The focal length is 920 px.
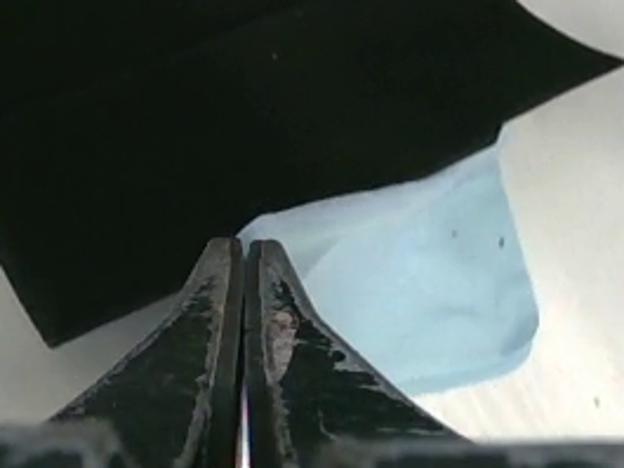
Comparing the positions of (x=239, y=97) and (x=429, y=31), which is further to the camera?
(x=429, y=31)

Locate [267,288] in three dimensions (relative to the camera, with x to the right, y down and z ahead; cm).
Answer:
(-0.6, 0.7, 11.9)

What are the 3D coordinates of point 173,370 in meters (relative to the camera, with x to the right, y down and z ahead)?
(-0.014, 0.013, 0.092)

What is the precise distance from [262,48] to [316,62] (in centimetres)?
1.5

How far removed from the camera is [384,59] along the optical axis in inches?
9.32

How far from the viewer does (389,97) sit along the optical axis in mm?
230

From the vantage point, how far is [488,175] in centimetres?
24.4

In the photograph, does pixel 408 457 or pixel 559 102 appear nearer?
pixel 408 457

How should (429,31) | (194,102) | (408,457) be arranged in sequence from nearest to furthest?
(408,457) < (194,102) < (429,31)

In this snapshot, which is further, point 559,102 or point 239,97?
point 559,102

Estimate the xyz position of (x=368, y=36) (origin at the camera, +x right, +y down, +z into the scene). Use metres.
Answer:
(0.015, -0.052, 0.236)

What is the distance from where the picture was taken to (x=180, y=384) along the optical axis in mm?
89

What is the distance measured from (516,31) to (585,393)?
98mm

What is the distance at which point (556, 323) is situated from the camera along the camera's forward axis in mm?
249

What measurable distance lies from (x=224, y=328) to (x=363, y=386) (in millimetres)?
21

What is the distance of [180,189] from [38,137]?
33 millimetres

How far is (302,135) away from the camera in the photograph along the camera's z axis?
0.221 metres

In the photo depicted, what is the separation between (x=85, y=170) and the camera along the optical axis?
0.204m

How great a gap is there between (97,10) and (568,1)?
143 millimetres

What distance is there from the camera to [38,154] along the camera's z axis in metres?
0.201

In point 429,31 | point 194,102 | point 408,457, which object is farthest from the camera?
point 429,31

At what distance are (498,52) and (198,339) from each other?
167mm

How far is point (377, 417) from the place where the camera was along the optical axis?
0.267 feet
